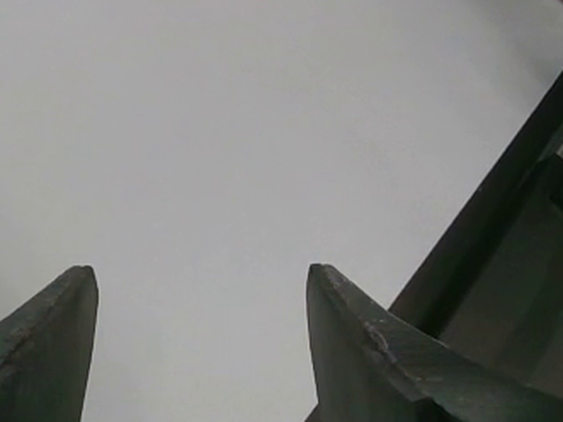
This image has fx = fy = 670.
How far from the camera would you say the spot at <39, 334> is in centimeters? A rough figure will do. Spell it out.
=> Ten centimetres
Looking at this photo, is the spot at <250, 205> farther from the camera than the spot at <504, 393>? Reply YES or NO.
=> YES
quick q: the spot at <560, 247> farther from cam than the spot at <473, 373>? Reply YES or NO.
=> YES
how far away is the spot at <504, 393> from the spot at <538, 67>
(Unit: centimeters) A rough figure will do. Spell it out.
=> Forty-six centimetres
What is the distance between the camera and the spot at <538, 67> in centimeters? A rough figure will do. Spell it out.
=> Fifty centimetres
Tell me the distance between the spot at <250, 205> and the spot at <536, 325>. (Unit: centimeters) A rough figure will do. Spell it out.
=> Twenty centimetres
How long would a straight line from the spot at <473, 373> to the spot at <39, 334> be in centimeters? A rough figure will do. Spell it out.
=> Six centimetres
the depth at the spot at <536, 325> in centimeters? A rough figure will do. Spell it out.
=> Forty-three centimetres
